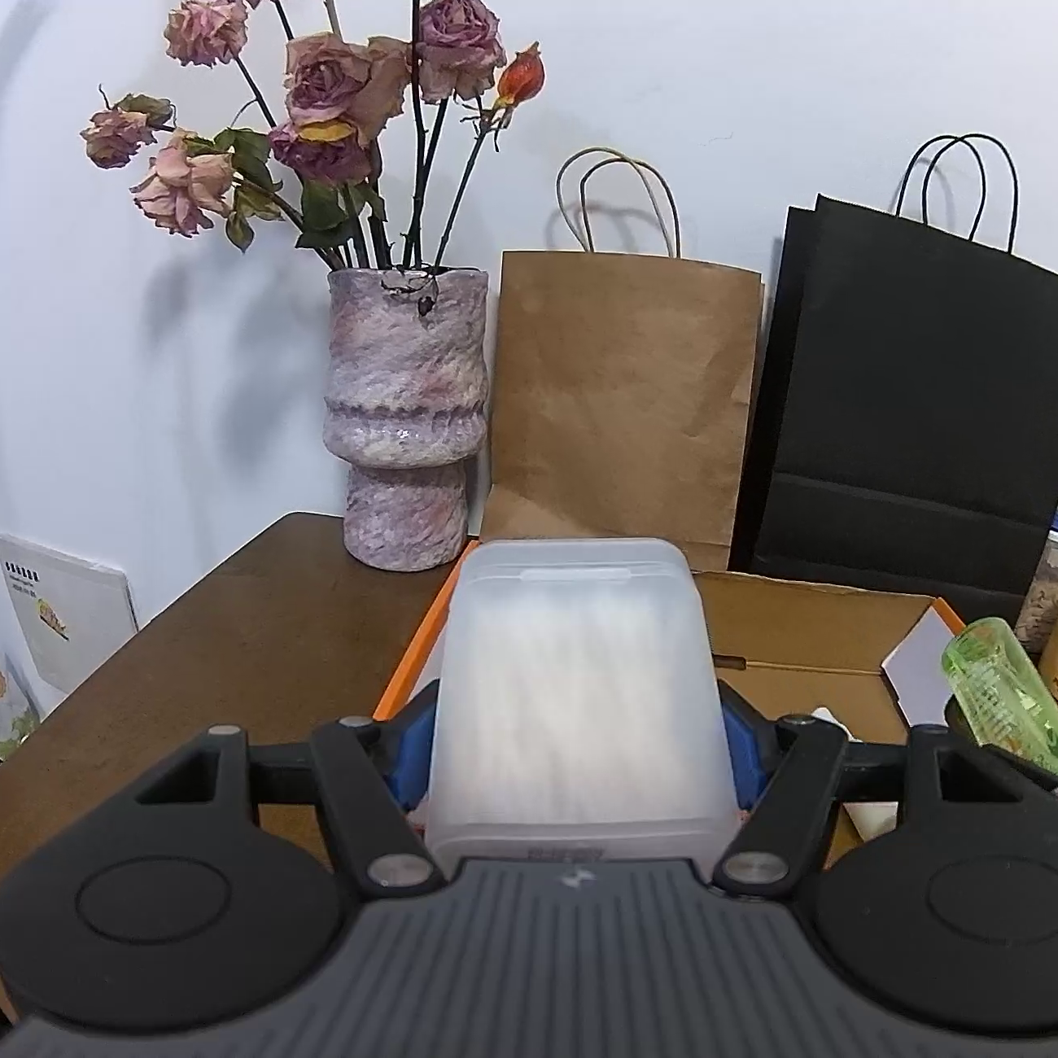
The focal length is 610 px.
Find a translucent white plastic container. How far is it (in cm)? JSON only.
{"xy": [581, 740], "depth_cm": 11.1}
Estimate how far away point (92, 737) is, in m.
0.262
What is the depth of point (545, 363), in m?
0.466
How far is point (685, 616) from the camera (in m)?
0.135
